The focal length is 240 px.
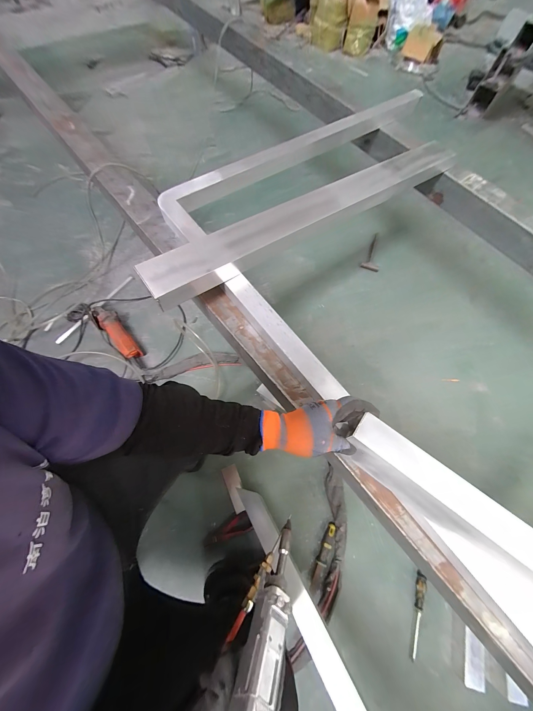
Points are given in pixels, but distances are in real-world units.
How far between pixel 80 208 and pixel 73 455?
1375mm

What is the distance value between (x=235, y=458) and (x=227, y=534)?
221 mm

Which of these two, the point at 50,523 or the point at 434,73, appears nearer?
the point at 50,523

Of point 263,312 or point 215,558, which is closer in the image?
point 263,312

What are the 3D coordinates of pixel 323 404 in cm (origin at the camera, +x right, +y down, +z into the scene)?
(9.0, 7.6, 36.5)

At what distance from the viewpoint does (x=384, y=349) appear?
995mm

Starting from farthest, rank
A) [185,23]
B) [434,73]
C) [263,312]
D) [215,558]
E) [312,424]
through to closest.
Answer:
[434,73] → [185,23] → [215,558] → [263,312] → [312,424]

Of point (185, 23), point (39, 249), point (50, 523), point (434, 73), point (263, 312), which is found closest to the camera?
point (50, 523)

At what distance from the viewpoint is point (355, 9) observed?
1.68 m

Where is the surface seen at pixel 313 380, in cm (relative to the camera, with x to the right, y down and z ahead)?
(10.1, 5.6, 50.5)

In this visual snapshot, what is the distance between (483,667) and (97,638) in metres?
0.97

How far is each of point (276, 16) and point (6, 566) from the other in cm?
302.2

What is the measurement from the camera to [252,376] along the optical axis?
937 mm

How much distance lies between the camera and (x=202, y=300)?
63.1cm

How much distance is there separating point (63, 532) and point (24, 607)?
0.05m

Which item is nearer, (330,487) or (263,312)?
(263,312)

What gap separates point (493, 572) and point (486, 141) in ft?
7.49

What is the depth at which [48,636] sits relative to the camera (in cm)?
21.1

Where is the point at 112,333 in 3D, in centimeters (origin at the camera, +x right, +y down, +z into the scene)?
(-59.3, -8.2, 95.6)

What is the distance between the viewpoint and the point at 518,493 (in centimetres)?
78.3

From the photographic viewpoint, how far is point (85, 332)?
100.5 cm

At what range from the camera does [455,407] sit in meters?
0.89

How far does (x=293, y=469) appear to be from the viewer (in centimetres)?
80.6
